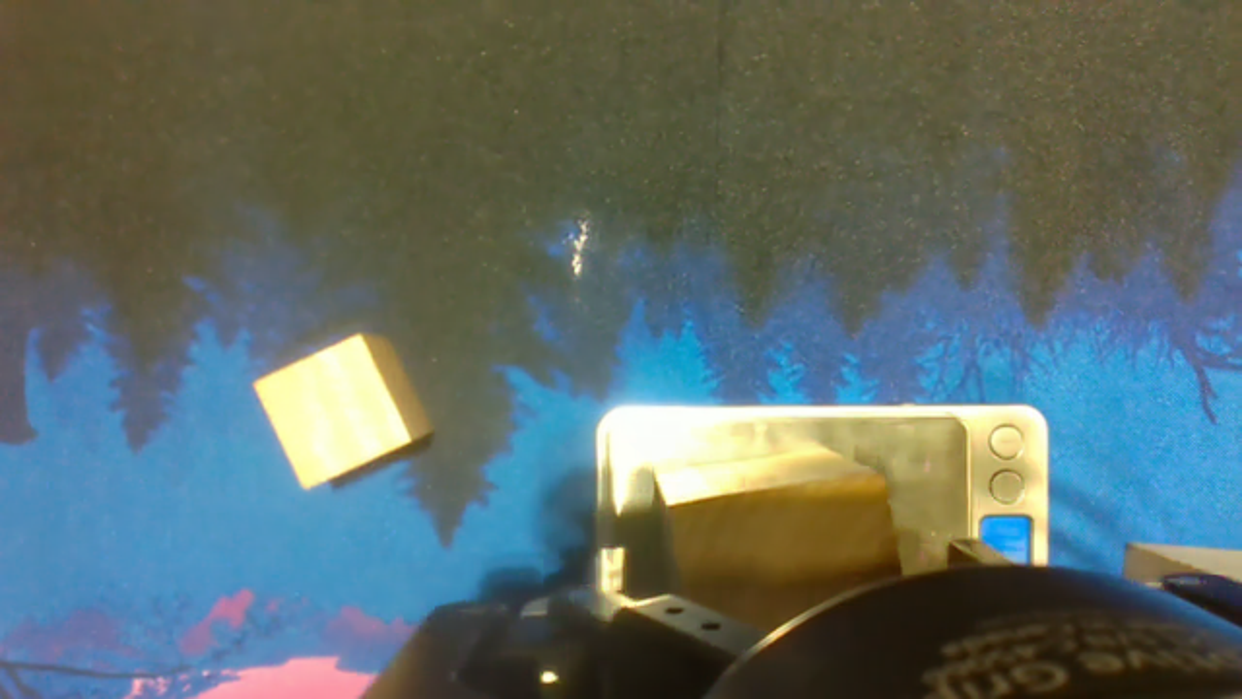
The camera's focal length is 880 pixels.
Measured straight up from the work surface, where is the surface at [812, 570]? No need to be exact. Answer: 7 cm
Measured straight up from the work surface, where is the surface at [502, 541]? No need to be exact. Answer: 0 cm
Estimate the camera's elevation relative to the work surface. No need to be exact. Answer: 25 cm
